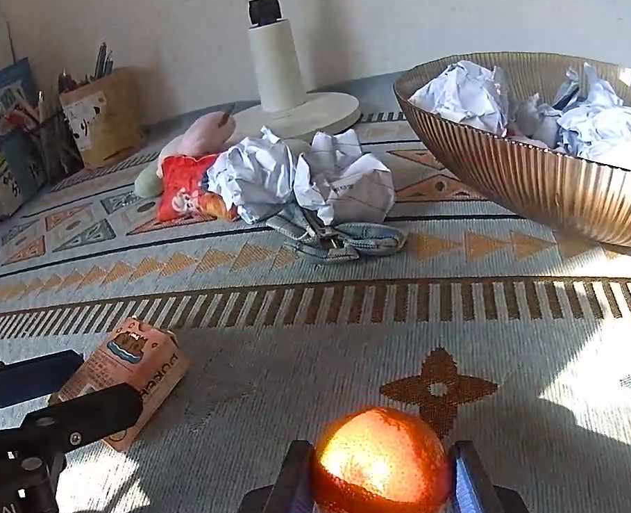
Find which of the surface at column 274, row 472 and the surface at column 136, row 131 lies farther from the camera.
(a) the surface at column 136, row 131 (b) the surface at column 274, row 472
a

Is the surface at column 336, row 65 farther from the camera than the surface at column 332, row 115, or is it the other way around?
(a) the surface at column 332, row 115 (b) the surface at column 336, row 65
b

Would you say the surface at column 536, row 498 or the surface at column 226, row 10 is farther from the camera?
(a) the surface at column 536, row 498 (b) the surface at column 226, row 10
b

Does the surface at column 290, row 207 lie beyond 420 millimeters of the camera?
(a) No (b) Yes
a

